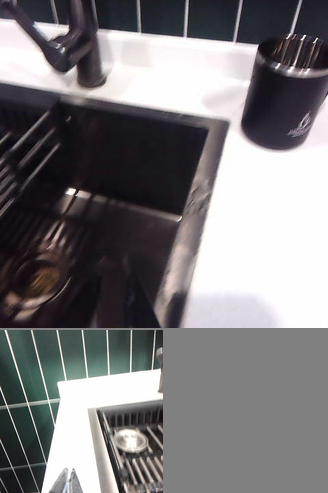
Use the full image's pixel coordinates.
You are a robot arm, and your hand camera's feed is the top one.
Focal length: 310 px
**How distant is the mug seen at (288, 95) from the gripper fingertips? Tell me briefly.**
The mug seen at (288, 95) is located 300 mm from the end effector's fingertips.

